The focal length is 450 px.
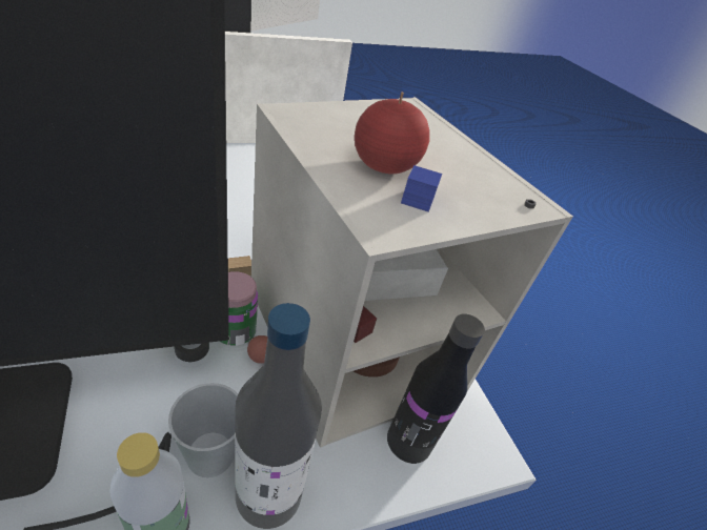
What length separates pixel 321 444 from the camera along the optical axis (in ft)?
1.835

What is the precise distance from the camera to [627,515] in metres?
1.401

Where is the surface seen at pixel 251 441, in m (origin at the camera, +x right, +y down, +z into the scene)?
(-0.085, 0.146, 0.368)

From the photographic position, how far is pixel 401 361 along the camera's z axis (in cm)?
68.2

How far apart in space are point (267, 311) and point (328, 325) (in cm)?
23.7

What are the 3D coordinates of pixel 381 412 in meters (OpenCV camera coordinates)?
(0.036, 0.200, 0.610)

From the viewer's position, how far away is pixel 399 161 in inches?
16.96

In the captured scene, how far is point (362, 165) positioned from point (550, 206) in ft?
0.645

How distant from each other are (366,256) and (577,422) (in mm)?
1580

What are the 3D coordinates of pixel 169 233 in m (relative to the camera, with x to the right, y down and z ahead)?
(-0.165, -0.028, 0.392)

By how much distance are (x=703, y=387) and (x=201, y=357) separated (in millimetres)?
2050

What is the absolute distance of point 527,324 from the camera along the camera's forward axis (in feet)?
6.424

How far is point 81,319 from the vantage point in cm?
42.6

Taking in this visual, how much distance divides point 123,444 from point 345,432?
0.980 feet

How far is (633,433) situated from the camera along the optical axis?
1632 millimetres

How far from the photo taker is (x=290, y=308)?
1.068ft

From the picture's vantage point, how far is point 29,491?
45.8 centimetres
